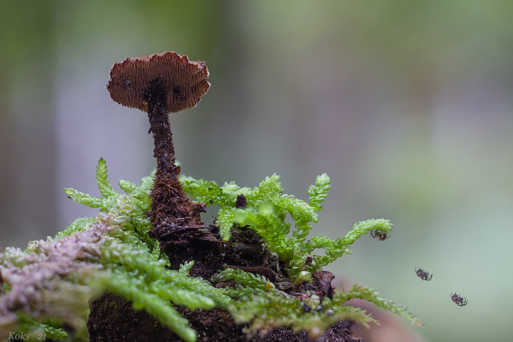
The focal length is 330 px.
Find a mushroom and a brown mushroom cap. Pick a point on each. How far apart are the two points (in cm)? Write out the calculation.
Mushroom: pixel (161, 99), depth ~ 5.0 cm
Brown mushroom cap: pixel (161, 73), depth ~ 4.7 cm
Offset across the image ~ 0.3 cm
Depth offset = 5.0 - 4.7 = 0.3 cm
Straight-line distance = sqrt(offset across the image**2 + depth offset**2) = sqrt(0.3**2 + 0.3**2) = 0.4 cm
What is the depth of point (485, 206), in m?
0.067
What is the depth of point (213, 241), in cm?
4.5
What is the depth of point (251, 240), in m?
0.047
